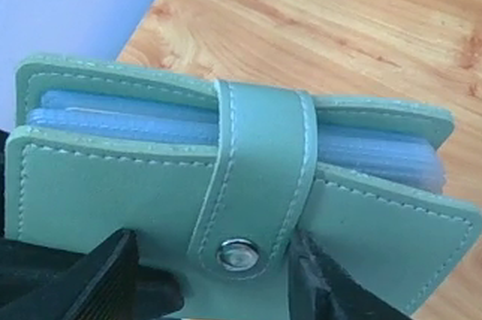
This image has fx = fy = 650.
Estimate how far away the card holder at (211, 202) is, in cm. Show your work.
Physical size ≈ 10.5 cm
Edges: (5, 171), (479, 234)
Apparent size = sqrt((479 - 5)^2 + (234 - 171)^2) = 478 px
Depth = focal length * physical size / apparent size = 650 * 10.5 / 478 = 14.3 cm
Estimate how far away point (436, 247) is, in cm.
15.0
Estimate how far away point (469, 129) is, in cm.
42.5
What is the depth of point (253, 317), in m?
0.170
